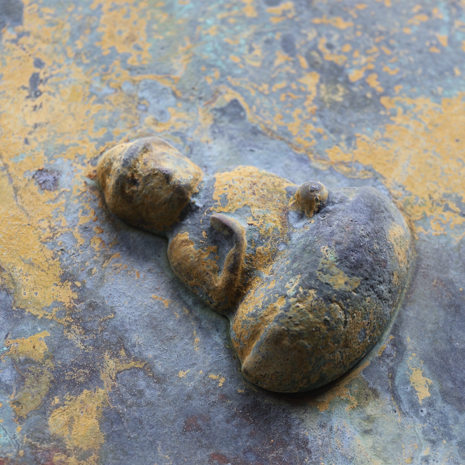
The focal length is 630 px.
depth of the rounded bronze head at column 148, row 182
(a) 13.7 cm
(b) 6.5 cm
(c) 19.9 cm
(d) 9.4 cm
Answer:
a
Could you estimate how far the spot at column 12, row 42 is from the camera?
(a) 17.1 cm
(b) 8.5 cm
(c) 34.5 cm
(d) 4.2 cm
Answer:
a
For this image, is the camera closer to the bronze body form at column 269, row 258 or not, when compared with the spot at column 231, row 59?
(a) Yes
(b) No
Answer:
a
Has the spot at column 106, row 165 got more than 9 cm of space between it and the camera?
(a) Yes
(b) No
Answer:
a
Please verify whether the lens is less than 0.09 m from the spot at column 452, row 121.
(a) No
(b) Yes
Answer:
a
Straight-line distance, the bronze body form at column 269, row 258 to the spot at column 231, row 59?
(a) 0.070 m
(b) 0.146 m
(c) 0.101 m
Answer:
a
